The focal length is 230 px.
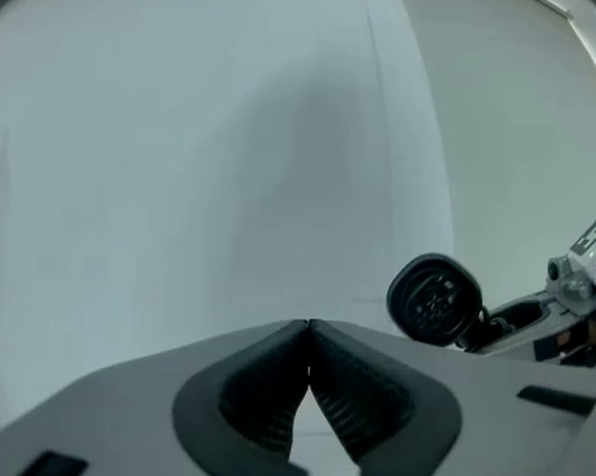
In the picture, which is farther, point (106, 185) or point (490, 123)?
point (490, 123)

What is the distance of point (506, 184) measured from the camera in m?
0.46

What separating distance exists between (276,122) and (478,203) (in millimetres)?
479

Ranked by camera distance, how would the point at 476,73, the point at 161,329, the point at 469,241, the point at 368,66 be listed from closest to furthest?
the point at 161,329 → the point at 368,66 → the point at 469,241 → the point at 476,73

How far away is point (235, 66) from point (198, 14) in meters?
0.21

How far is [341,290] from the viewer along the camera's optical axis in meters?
0.31

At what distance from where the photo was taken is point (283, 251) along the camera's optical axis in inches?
12.23

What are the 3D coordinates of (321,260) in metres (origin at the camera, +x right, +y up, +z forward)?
(0.031, -0.030, 0.310)

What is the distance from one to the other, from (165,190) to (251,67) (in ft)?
0.84

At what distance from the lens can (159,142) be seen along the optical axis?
0.33 meters

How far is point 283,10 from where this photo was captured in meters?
0.37

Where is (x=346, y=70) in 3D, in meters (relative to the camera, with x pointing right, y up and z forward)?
(0.085, 0.298, 0.351)

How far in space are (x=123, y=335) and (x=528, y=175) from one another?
37.83 inches

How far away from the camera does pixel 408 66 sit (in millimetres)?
364

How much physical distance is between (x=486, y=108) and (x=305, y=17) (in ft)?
1.82

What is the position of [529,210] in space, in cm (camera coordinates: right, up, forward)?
(60.7, 5.4, 45.5)

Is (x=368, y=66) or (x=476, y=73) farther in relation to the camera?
(x=476, y=73)

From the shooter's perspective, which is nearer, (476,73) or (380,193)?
(380,193)

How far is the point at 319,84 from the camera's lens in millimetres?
344

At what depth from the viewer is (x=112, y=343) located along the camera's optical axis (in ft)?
0.97

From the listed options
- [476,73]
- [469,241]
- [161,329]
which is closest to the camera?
[161,329]

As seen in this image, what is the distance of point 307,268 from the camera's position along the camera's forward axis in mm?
308

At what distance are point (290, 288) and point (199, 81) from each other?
372 millimetres
